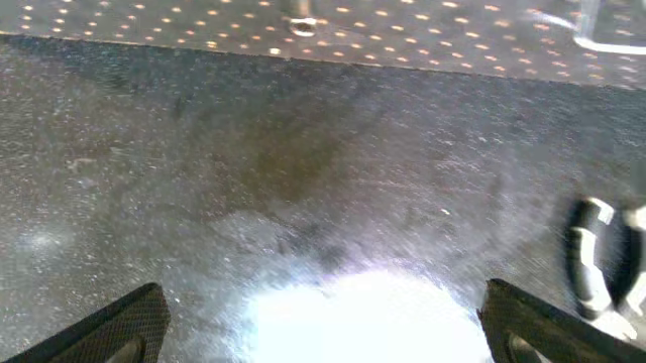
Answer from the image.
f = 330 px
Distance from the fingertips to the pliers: 27 cm.
